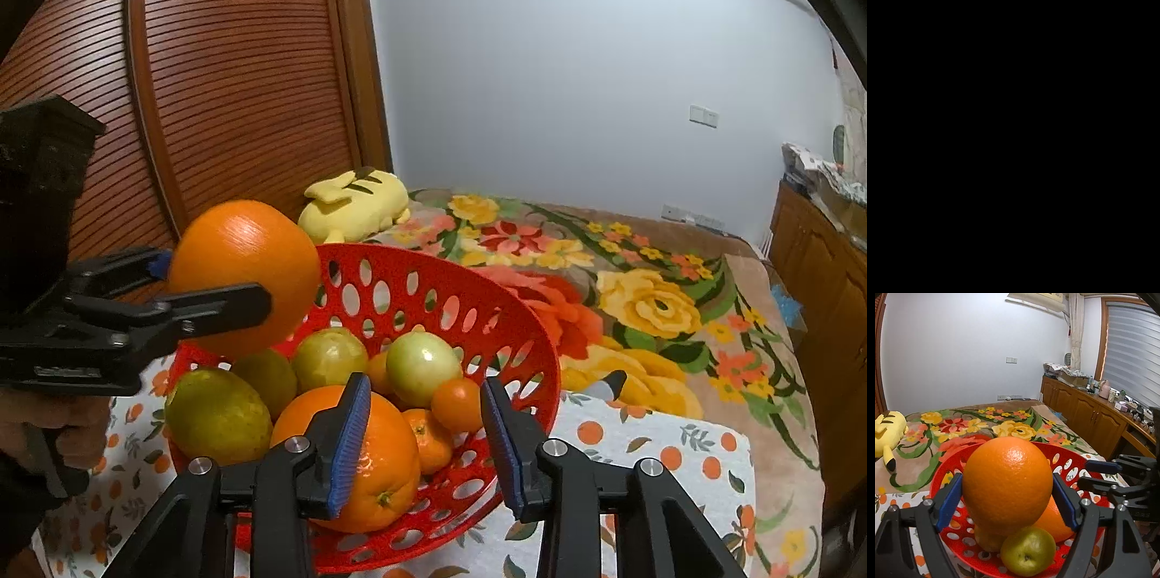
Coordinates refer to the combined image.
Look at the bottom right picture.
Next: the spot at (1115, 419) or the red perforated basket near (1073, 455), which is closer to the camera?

Between the spot at (1115, 419) and the red perforated basket near (1073, 455), the one that comes first in depth is the red perforated basket near (1073, 455).

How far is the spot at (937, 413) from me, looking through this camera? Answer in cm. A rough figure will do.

The distance from the camera to the spot at (937, 413) is 104cm.

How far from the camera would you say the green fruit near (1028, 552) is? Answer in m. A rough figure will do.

Along the camera's viewing axis, the green fruit near (1028, 552) is 0.08m out.

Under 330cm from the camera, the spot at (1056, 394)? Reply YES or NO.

YES.

